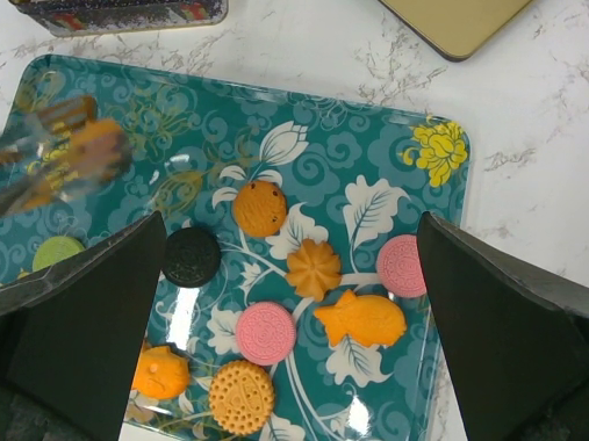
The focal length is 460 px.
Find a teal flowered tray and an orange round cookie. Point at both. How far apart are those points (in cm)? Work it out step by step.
Teal flowered tray: at (359, 168), depth ≈ 35.0 cm
Orange round cookie: at (241, 393), depth ≈ 31.9 cm
Offset in the image plane ≈ 18.2 cm
Depth offset = 35.0 - 31.9 = 3.1 cm
Straight-line distance = sqrt(offset in the image plane^2 + depth offset^2) = sqrt(18.2^2 + 3.1^2) = 18.5 cm
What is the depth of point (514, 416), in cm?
8.6
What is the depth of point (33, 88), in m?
0.40
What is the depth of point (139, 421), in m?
0.33
